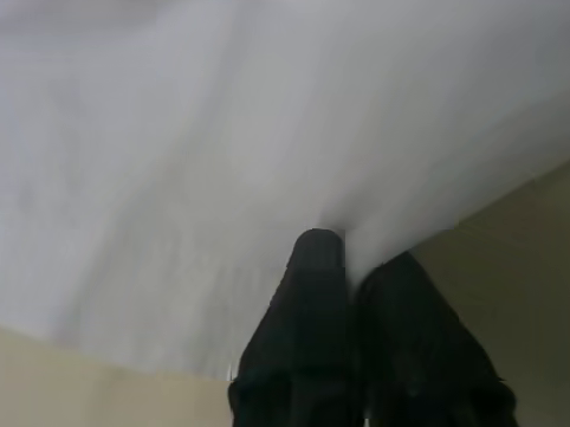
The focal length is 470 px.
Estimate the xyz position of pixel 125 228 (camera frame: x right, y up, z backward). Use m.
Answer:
(-0.037, -0.004, -0.112)

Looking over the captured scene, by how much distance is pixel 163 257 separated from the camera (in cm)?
10.9

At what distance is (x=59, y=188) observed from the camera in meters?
0.12

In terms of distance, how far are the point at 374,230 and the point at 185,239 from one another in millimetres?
46

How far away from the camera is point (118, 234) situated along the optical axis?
11.2 cm

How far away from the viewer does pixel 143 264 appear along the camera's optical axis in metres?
0.11

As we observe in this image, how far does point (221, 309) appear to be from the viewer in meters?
0.10

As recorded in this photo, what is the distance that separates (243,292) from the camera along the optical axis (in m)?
0.10

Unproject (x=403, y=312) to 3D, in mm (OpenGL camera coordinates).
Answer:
(17, -14, -65)

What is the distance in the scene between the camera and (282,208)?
100 mm

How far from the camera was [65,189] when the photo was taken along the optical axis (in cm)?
11.8

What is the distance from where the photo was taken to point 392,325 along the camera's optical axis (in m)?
0.06

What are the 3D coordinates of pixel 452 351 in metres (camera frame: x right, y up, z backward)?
(0.022, -0.019, -0.062)
